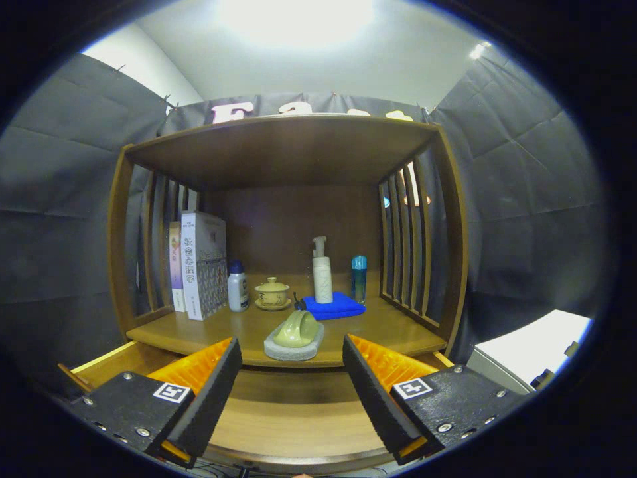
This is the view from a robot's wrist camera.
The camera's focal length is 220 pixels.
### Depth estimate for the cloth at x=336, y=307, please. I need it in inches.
17.5 inches

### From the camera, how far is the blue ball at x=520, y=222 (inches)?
no blue ball visible

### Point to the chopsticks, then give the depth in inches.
no chopsticks in view

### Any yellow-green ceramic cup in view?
yes

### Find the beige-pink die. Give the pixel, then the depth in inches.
beige-pink die not visible

